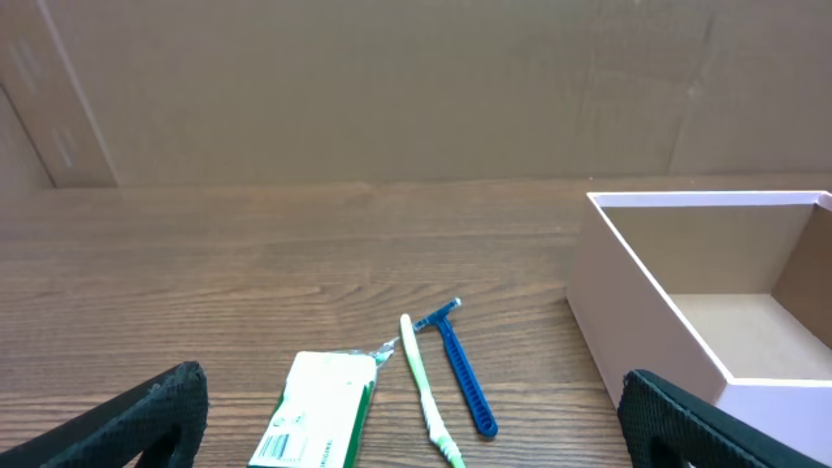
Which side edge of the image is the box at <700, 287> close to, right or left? right
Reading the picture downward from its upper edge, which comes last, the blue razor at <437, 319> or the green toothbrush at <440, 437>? the green toothbrush
